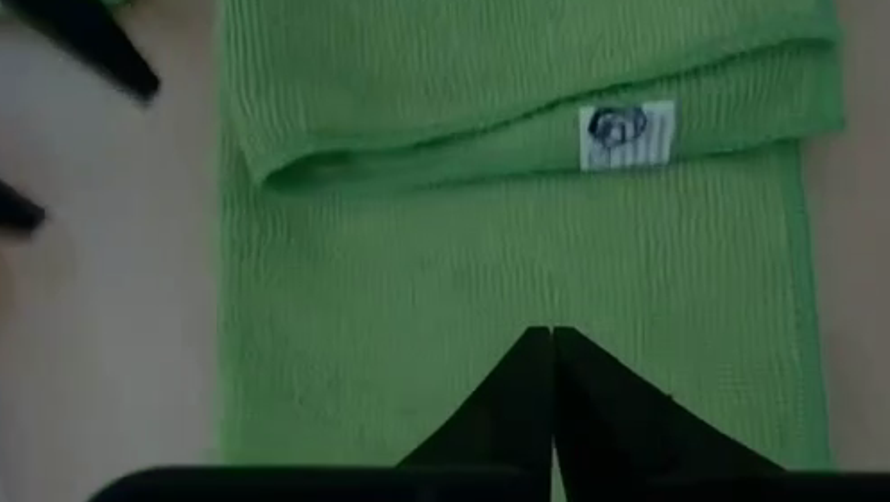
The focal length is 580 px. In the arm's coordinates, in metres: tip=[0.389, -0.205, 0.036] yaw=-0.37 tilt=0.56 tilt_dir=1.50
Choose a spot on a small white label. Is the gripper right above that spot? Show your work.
Small white label: pixel (624, 131)
Going straight down, the gripper lands at: (576, 361)
Gap right in the picture ≈ 0.014 m
Gap up in the picture ≈ 0.054 m
Picture right, in the arm's axes = (cos(yaw), sin(yaw)) = (cos(-0.37), sin(-0.37)) = (0.932, -0.362)
Picture up, in the arm's axes = (-sin(yaw), cos(yaw)) = (0.362, 0.932)
Move = gap right × picture right + gap up × picture up = 0.014 × (0.932, -0.362) + 0.054 × (0.362, 0.932) = (0.033, 0.045) m
Target = tip + move = (0.389, -0.205) + (0.033, 0.045) = (0.422, -0.160) m
Distance to move = √(0.033² + 0.045²) = 0.056 m
Lined up (within 0.02 m)? 0.056 ≥ 0.02, so no
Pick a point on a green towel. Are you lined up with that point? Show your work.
Green towel: pixel (437, 54)
Going straight down, the gripper lands at: (576, 361)
Gap right in the picture ≈ -0.034 m
Gap up in the picture ≈ 0.081 m
Picture right, in the arm's axes = (cos(yaw), sin(yaw)) = (cos(-0.37), sin(-0.37)) = (0.932, -0.362)
Picture up, in the arm's axes = (-sin(yaw), cos(yaw)) = (0.362, 0.932)
Move = gap right × picture right + gap up × picture up = -0.034 × (0.932, -0.362) + 0.081 × (0.362, 0.932) = (-0.002, 0.088) m
Target = tip + move = (0.389, -0.205) + (-0.002, 0.088) = (0.387, -0.117) m
Distance to move = √((-0.002)² + 0.088²) = 0.088 m
Lined up (within 0.02 m)? 0.088 ≥ 0.02, so no
